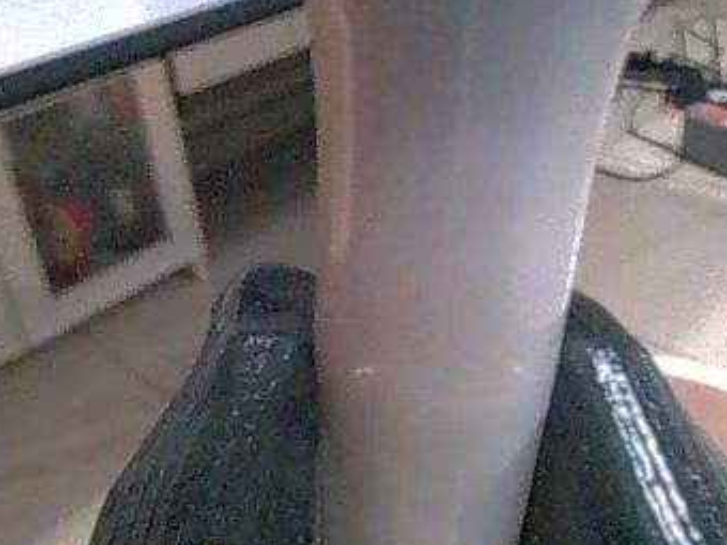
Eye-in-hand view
**Question:** Estimate depth: the surface at (507, 486). Use centimetres.
**Answer:** 7.5 cm

**Question:** What distance separates the surface at (501, 379) from the camera, in centimetres?
**Answer:** 6.8 cm

**Question:** For the log: distance between the surface at (501, 379) and the surface at (531, 355), in centimetres?
**Answer:** 0.3 cm

**Question:** The surface at (507, 486) and the surface at (480, 531): distance, in centimetres?
**Answer:** 0.5 cm

**Question:** What's the camera depth reading for the surface at (531, 355), in centimetres?
**Answer:** 6.8 cm

**Question:** What's the depth of the surface at (480, 531) in this frame, in centimetres?
**Answer:** 7.7 cm

